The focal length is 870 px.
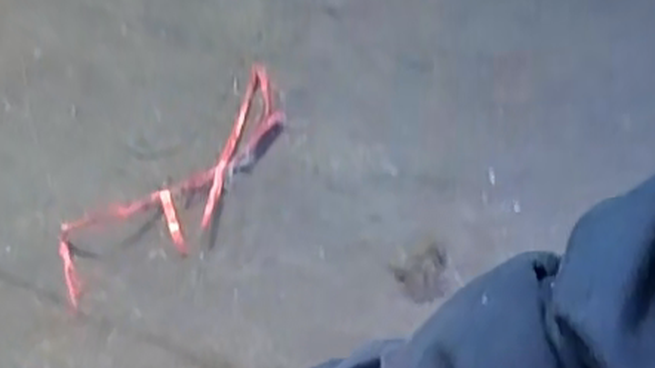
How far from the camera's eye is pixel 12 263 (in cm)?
96.1

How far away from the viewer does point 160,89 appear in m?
1.076

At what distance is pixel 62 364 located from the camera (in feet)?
2.956

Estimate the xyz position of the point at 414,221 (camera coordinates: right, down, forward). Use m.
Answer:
(0.094, 0.041, 0.938)

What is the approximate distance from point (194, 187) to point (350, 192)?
0.590 feet

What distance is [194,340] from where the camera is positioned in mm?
891

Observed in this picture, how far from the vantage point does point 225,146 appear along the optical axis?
3.307 ft

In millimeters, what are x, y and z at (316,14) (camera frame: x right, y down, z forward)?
(-14, -216, 1107)

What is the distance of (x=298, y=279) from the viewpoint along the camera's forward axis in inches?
35.62

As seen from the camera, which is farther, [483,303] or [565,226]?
[565,226]

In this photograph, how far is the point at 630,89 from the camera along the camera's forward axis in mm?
897

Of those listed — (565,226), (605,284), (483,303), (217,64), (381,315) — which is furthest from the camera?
(217,64)

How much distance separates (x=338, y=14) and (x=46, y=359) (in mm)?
534

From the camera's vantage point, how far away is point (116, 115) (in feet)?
3.520

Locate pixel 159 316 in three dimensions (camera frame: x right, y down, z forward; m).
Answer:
(-0.174, 0.138, 0.904)

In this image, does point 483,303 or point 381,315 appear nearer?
point 483,303

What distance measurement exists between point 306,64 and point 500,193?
0.305m

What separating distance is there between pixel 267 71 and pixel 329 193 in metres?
0.211

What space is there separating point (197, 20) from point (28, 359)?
1.605ft

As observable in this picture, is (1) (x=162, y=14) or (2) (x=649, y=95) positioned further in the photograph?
(1) (x=162, y=14)

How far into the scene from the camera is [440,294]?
2.896 ft

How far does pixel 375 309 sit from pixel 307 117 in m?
0.258

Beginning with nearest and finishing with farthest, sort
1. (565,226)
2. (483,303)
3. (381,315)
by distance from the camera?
(483,303) → (381,315) → (565,226)
